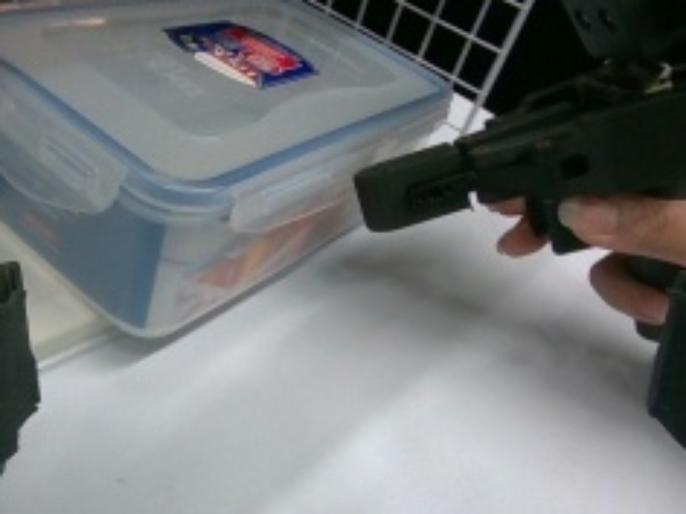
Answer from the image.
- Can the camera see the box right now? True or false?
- True
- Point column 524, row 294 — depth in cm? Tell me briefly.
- Estimated at 34.5 cm.
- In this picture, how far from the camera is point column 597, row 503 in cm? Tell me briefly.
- Roughly 24.5 cm from the viewpoint.
